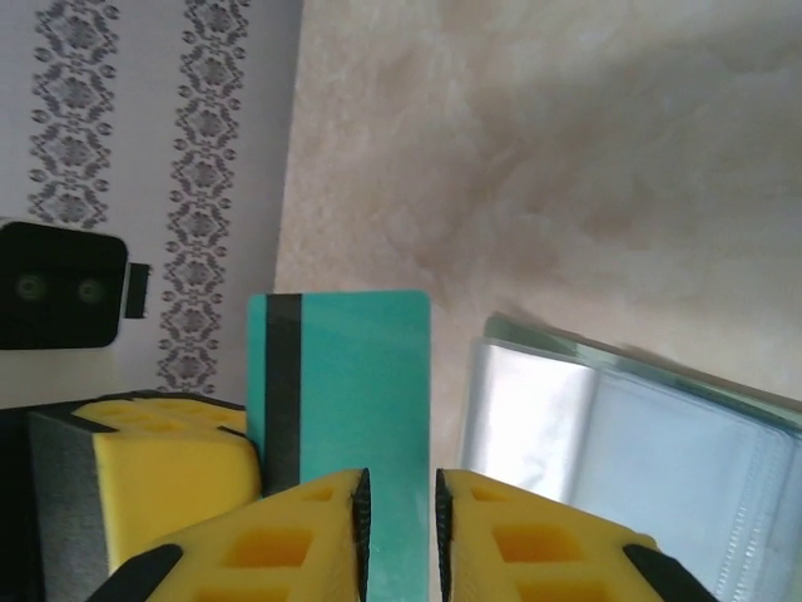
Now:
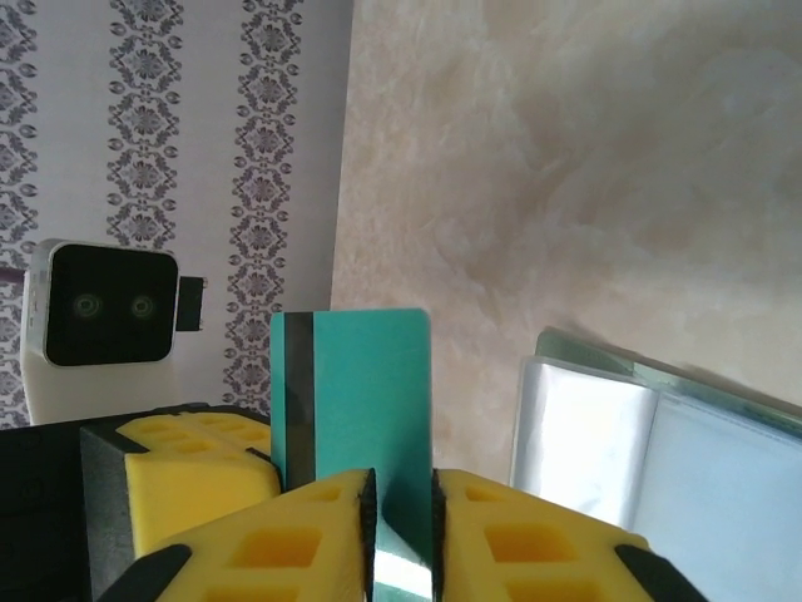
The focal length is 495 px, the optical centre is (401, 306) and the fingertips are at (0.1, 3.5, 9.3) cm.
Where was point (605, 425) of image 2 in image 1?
[550, 403]
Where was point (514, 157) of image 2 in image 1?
[465, 147]
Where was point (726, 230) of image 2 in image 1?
[662, 217]
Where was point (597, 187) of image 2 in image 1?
[545, 177]
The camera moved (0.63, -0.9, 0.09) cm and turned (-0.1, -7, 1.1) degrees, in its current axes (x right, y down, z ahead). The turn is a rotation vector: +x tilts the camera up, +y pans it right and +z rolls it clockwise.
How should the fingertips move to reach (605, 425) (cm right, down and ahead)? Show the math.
In image 1: (550, 403)
Lens distortion: small
With the camera's turn undone = (550, 403) rotated by (0.1, 7, -1.1) degrees = (621, 403)
Shift in y = 403 − 425 = -22 px
Pixels from centre = 403 − 306 = 97 px
Depth = (focal length × move down − pixels from centre × move ahead) ÷ shift = (495 × (-0.9) − 97 × 0.09) ÷ (-22) = (-445.5 − 8.73) ÷ (-22) = -454.23 ÷ (-22) = 20.6 cm
Right of the camera = (x − centre x) × depth ÷ focal length = (605 − 401) × 20.6 ÷ 495 = 8.5 cm
Down from the camera = (y − centre y) × depth ÷ focal length = (425 − 306) × 20.6 ÷ 495 = 5.0 cm
Offset = (right, down, depth) − fingertips = (8.5, 5.0, 20.6) − (0.1, 3.5, 9.3) = (8.4, 1.5, 11.3) cm
Between the fingers? no
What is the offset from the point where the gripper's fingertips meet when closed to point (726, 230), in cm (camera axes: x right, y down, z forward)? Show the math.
In image 1: (662, 217)
Lens distortion: small
With the camera's turn undone = (662, 217) rotated by (0.1, 7, -1.1) degrees = (743, 203)
Shift in y = 203 − 230 = -27 px
Pixels from centre = 203 − 306 = -103 px
Depth = (focal length × move down − pixels from centre × move ahead) ÷ shift = (495 × (-0.9) − (-103) × 0.09) ÷ (-27) = (-445.5 − (-9.27)) ÷ (-27) = -436.23 ÷ (-27) = 16.2 cm
Right of the camera ≈ 10.8 cm
Down from the camera ≈ -2.5 cm
Offset = (right, down, depth) − fingertips = (10.8, -2.5, 16.2) − (0.1, 3.5, 9.3) = (10.7, -6.0, 6.9) cm
Between the fingers? no
